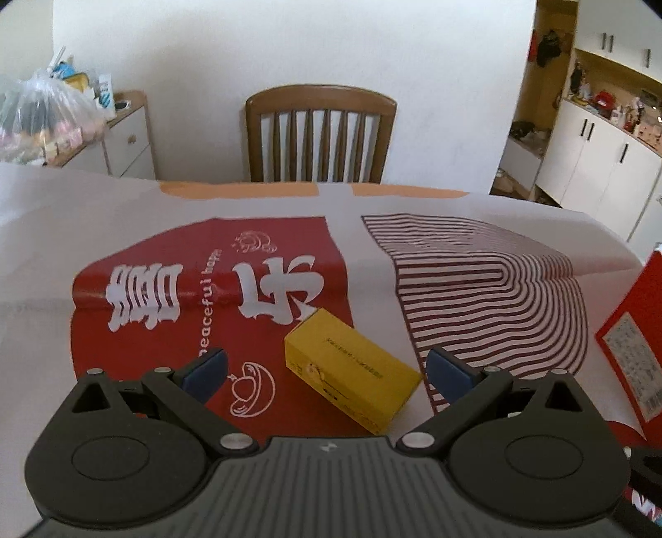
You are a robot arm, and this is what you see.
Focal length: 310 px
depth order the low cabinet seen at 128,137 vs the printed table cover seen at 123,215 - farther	The low cabinet
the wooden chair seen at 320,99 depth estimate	79.3 cm
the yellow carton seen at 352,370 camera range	14.7 cm
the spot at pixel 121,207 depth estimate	28.7 cm
